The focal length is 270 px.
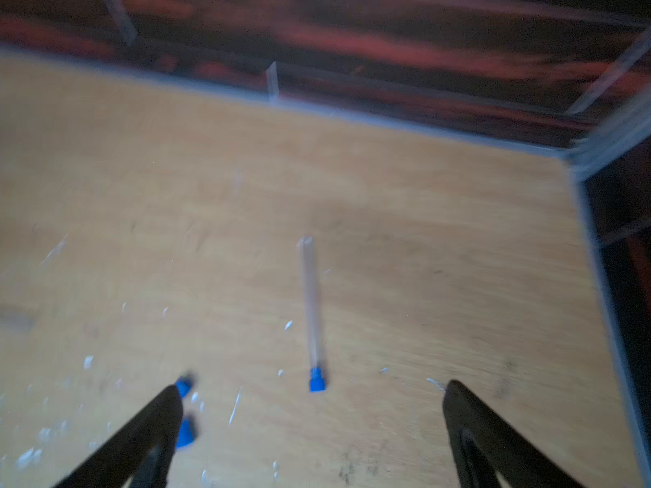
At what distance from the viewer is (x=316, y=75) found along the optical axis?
1.370 feet

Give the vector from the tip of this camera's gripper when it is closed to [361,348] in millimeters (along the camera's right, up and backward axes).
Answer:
(44, -54, -201)

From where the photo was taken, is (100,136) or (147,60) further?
(147,60)

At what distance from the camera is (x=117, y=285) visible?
298mm

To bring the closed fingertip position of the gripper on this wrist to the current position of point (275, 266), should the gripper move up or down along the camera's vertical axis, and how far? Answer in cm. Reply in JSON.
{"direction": "up", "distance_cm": 2.4}

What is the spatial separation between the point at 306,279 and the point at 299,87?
11.82 inches

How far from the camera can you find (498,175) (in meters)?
0.414

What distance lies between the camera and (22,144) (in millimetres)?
365

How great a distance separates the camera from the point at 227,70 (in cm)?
43.1

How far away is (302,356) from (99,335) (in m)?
0.218

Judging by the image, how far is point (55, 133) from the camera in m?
0.379

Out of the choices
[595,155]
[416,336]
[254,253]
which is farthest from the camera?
[595,155]

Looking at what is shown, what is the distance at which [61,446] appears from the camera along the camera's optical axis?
0.236 meters

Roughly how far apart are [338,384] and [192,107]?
1.412ft

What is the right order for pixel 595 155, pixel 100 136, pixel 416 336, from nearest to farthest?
pixel 416 336, pixel 100 136, pixel 595 155

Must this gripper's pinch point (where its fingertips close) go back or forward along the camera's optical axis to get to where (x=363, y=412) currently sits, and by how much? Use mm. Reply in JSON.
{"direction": "forward", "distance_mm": 177}

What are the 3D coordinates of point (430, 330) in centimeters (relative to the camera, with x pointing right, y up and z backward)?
(11.4, -8.9, -31.2)

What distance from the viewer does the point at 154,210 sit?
340 millimetres

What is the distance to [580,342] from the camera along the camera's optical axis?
0.323 meters

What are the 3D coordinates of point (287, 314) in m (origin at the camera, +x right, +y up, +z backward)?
(-0.043, -0.073, -0.303)

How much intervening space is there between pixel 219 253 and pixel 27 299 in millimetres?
214

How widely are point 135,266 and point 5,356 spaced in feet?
0.466

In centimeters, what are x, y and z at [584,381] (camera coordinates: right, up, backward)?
(27.0, -13.5, -30.7)

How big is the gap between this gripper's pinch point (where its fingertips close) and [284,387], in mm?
201

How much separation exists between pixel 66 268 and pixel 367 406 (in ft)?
1.205

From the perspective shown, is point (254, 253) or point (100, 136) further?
point (100, 136)
